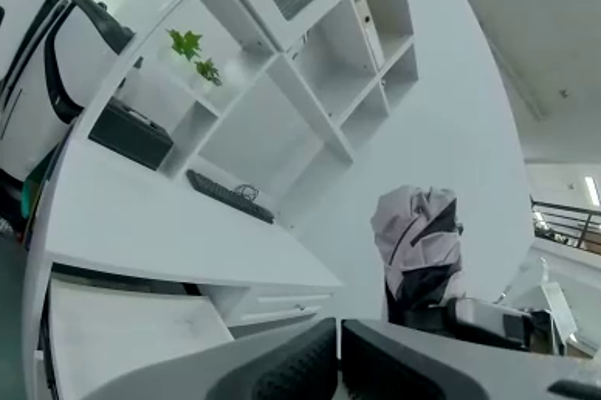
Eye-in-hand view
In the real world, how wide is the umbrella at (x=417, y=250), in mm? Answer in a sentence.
For the umbrella at (x=417, y=250), the width is 72 mm.
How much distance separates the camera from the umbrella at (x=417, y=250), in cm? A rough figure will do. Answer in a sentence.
The umbrella at (x=417, y=250) appears at a camera distance of 19 cm.
